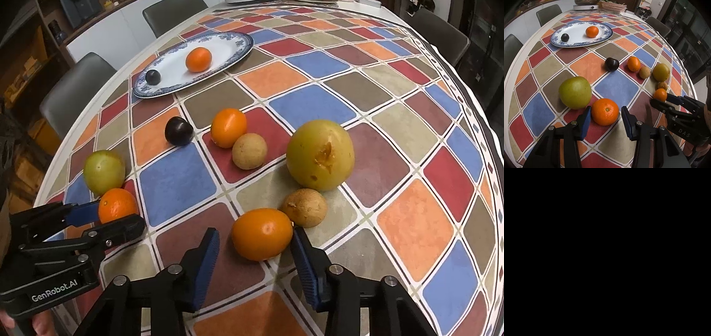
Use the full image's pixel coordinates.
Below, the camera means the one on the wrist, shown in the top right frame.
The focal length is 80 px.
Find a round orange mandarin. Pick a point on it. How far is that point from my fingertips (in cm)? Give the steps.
Where the fingertips would meet: at (606, 108), depth ≈ 13.1 cm
Round orange mandarin: at (604, 111), depth ≈ 9.4 cm
Ahead = object depth - fingertip depth = 9.4 - 13.1 = -3.7 cm
Right of the fingertips ≈ -0.2 cm
Down from the fingertips ≈ -0.6 cm
Distance = sqrt(ahead^2 + right^2 + down^2) = sqrt((-3.7)^2 + (-0.2)^2 + (-0.6)^2) = 3.8 cm
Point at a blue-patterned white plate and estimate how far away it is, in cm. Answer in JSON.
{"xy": [581, 43], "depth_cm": 17.4}
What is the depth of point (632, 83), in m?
0.160
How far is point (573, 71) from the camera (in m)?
0.150
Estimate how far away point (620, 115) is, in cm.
12.9
